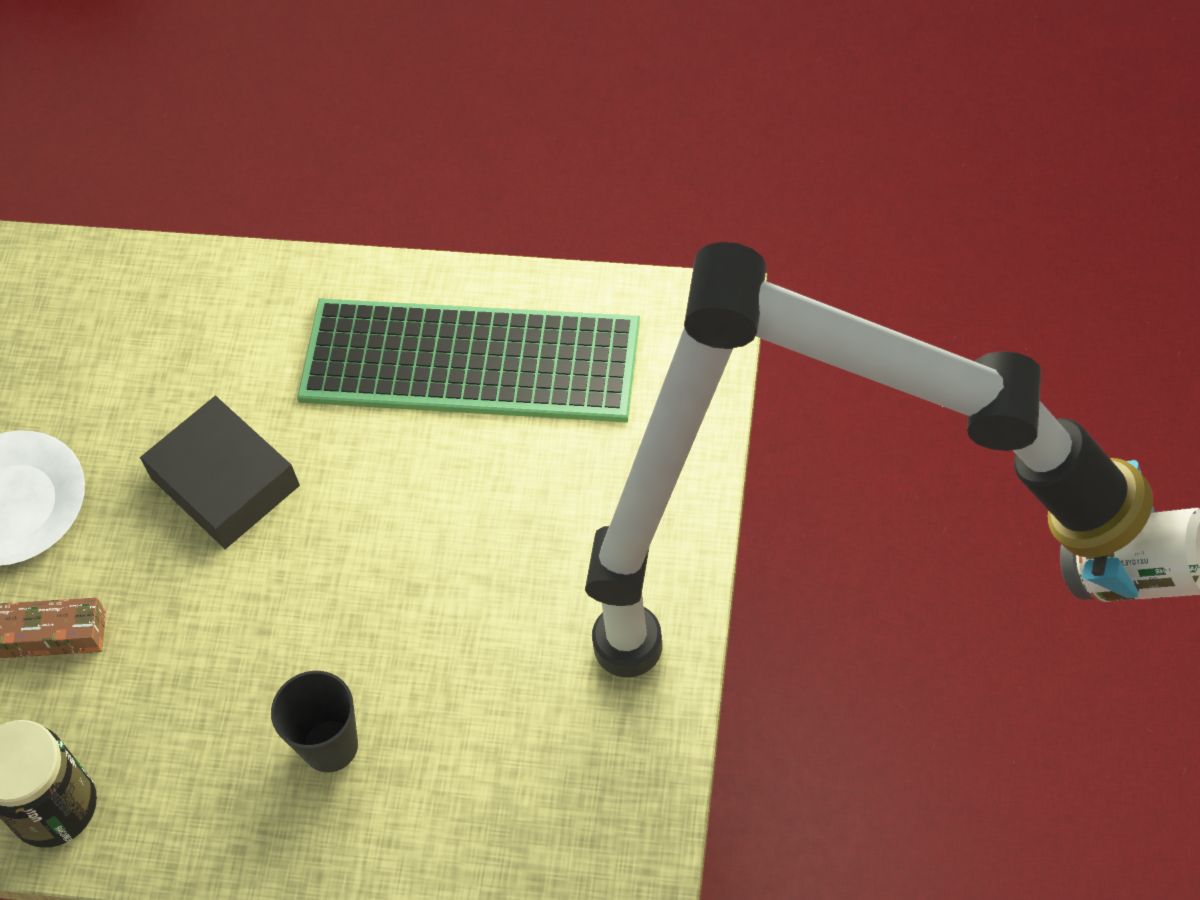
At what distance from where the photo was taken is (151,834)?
75.31 inches

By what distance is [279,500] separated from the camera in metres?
2.083

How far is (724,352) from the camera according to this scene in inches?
57.23

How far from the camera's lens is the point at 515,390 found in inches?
83.54

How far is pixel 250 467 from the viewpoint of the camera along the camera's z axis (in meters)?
2.058

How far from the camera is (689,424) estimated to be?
1546 millimetres

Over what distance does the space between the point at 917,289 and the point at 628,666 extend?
4.486ft

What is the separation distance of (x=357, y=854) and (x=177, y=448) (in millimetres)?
477

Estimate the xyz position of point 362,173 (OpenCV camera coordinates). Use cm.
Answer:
(-39.7, -46.2, 332.2)

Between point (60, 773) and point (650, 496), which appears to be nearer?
point (650, 496)

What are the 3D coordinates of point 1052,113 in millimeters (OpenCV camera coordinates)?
(748, -556, 3289)

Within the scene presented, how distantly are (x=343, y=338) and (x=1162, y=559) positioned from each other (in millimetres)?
949

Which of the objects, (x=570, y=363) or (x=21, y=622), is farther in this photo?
(x=570, y=363)

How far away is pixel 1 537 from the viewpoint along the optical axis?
2.085m

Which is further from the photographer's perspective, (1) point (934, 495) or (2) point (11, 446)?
(1) point (934, 495)

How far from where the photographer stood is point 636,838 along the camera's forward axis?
1879 millimetres

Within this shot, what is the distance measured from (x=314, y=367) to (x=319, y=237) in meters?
1.151
